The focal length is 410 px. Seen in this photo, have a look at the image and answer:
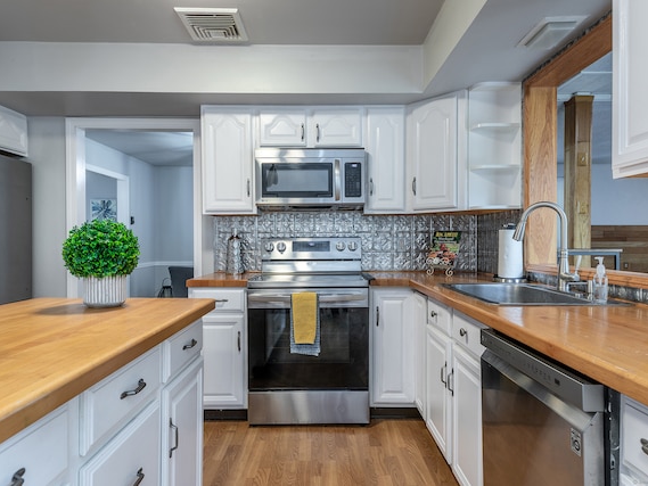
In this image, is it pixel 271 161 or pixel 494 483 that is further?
pixel 271 161

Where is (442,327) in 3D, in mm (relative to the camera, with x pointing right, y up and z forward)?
(591, -421, 2041)

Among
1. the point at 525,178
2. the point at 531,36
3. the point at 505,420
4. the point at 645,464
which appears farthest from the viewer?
the point at 525,178

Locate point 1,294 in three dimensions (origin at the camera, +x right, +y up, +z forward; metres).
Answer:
(-2.09, -0.33, 2.68)

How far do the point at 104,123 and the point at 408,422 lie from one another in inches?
120

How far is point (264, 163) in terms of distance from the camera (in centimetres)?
272

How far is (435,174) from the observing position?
2.64 m

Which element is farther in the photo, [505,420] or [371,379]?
[371,379]

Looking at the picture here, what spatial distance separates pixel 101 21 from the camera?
2309 mm

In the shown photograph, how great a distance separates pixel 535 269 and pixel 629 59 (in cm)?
131

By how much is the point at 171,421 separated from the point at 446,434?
1.28m

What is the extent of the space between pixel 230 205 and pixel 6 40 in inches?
66.0

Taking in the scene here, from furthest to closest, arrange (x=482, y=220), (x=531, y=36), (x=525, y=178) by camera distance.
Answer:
(x=482, y=220)
(x=525, y=178)
(x=531, y=36)

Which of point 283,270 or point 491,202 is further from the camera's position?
point 283,270

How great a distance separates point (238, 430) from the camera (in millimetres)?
2490

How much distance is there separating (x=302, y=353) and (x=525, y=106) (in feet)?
6.48

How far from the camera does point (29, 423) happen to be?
64cm

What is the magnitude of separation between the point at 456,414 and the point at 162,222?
6573 mm

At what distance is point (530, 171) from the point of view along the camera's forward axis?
2.37 metres

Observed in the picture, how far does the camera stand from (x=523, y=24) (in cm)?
175

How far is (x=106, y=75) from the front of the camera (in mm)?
2552

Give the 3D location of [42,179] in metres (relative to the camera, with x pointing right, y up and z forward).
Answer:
(-2.12, 0.48, 3.09)

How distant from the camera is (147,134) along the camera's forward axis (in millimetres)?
4897
